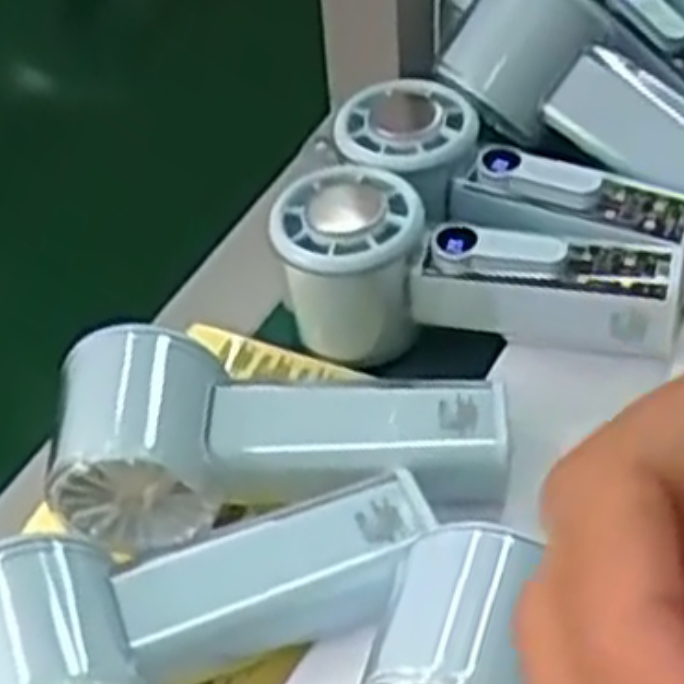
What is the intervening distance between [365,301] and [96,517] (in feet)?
0.427

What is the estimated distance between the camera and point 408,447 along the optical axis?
42.4 centimetres

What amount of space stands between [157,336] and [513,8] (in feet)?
0.719

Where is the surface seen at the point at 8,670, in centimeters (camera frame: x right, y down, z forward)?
(-9.4, 9.3, 36.5)

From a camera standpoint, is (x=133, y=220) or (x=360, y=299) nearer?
(x=360, y=299)

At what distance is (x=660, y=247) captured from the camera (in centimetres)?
47.2

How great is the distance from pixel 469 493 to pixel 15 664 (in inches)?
6.12

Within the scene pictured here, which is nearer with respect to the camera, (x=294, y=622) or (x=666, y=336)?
(x=294, y=622)

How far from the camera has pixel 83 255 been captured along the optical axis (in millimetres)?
1060

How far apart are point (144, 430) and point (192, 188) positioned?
65.1 centimetres

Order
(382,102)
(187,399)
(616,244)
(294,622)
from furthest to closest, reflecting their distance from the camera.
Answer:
(382,102), (616,244), (187,399), (294,622)

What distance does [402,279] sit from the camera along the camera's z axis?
482 mm

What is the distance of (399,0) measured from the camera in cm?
55.4

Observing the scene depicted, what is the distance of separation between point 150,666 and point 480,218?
0.220 m

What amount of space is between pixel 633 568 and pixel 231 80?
0.867m

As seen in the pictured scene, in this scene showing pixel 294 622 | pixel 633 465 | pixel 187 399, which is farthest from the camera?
pixel 187 399

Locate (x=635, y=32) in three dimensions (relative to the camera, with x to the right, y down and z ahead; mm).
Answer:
(134, -140, 585)

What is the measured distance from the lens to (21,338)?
109.9 centimetres

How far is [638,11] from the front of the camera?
1.954ft

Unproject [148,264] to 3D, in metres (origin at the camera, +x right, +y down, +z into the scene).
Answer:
(-0.158, -0.062, 1.084)

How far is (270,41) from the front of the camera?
3.179 feet

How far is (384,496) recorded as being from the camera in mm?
406
